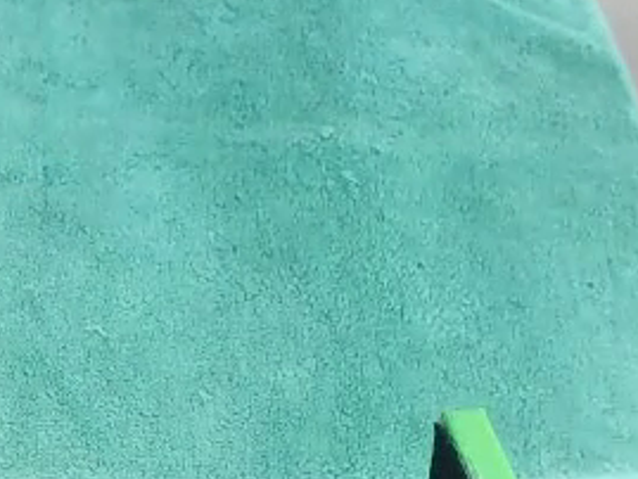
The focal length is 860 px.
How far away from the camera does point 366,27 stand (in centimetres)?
43.2

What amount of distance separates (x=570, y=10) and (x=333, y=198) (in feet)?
0.728

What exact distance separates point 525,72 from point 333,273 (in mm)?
175

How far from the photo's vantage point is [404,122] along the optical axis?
1.308ft

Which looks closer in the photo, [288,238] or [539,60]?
[288,238]

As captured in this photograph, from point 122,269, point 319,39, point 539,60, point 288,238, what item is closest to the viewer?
point 122,269

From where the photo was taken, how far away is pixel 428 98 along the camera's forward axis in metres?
0.412

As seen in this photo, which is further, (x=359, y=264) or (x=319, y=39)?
(x=319, y=39)

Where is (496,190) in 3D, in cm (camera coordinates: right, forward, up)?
(8.2, 38.8, 2.2)

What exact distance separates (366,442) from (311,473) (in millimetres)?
24

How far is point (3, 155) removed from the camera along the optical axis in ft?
1.105

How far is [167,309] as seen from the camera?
315 millimetres

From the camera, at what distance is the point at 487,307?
35.0 cm

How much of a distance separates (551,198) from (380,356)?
126mm

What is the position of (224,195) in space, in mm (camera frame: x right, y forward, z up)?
(-39, 350, 18)

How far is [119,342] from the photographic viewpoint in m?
0.303

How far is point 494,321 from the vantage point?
346mm

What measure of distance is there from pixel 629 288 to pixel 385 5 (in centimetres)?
19.3

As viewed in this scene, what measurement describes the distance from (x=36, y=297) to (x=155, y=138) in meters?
0.091

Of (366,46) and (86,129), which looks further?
(366,46)

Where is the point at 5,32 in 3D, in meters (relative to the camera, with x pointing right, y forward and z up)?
(-0.145, 0.376, 0.098)

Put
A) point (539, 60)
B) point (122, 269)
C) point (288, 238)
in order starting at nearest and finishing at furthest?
1. point (122, 269)
2. point (288, 238)
3. point (539, 60)

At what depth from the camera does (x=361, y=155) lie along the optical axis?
0.381 m
